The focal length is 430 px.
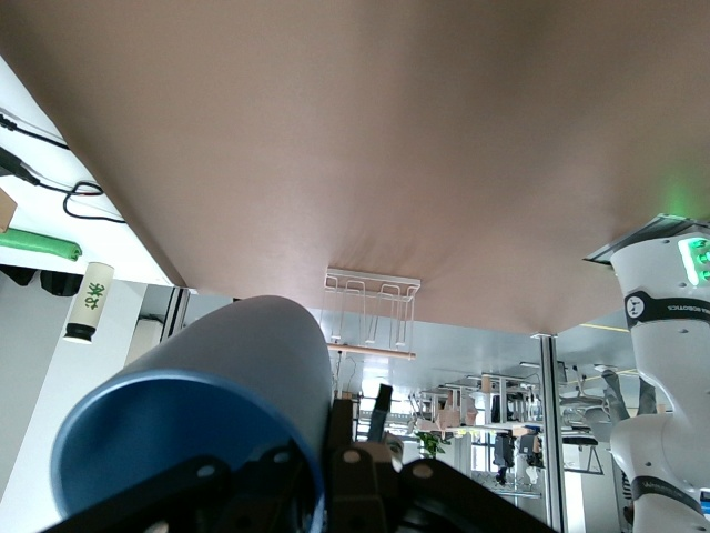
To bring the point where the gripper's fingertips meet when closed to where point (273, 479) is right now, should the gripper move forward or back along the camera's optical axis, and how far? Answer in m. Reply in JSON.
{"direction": "back", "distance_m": 0.056}

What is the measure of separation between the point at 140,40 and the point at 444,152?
38.9 cm

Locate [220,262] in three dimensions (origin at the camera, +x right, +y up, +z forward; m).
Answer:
(-0.343, 0.014, 1.069)

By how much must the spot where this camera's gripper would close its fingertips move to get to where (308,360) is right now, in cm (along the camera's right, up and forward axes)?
(-0.7, 2.7, -1.0)

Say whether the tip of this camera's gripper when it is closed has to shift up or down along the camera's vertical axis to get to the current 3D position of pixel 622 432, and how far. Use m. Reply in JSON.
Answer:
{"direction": "down", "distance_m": 0.237}

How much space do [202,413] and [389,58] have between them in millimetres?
406

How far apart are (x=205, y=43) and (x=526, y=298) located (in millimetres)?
923

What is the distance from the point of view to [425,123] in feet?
1.774

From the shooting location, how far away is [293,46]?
45.1 centimetres

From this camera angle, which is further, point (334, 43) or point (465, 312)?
point (465, 312)

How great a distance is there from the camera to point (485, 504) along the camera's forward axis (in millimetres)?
97

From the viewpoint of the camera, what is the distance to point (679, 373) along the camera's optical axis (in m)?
0.691

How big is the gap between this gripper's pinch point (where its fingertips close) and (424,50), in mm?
405

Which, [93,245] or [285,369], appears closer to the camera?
[285,369]

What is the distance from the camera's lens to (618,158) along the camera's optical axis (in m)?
0.563

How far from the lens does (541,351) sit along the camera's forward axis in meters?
1.460

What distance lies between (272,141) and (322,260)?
1.373 feet

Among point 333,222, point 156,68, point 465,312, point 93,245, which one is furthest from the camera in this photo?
point 465,312

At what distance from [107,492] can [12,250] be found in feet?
4.089

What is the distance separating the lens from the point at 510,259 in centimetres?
88.8

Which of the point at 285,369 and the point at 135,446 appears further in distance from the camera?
the point at 135,446

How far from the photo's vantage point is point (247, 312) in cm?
16.1

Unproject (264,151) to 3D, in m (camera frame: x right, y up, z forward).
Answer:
(-0.137, 0.171, 0.628)

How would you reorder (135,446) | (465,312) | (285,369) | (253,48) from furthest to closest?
(465,312), (253,48), (135,446), (285,369)

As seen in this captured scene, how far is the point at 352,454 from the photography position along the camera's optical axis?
4.64 inches

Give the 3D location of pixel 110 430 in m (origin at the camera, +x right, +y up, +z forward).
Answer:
(-0.087, -0.057, 0.150)

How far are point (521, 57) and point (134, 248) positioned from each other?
94.1 cm
